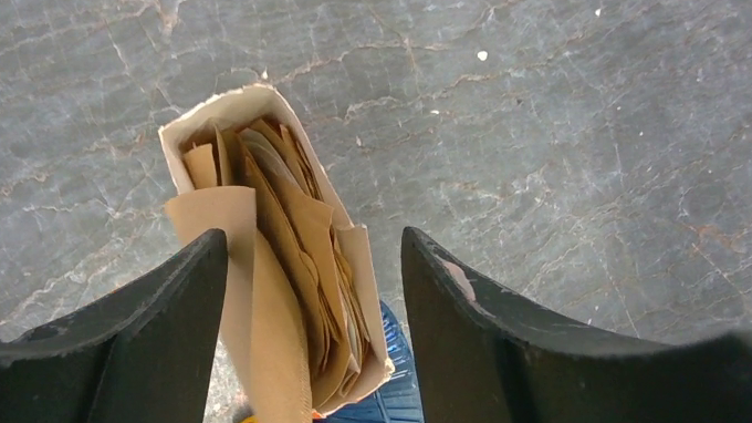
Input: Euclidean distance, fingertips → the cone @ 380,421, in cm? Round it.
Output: It's 20 centimeters.
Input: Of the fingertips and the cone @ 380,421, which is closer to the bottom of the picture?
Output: The cone @ 380,421 is closer to the bottom edge than the fingertips.
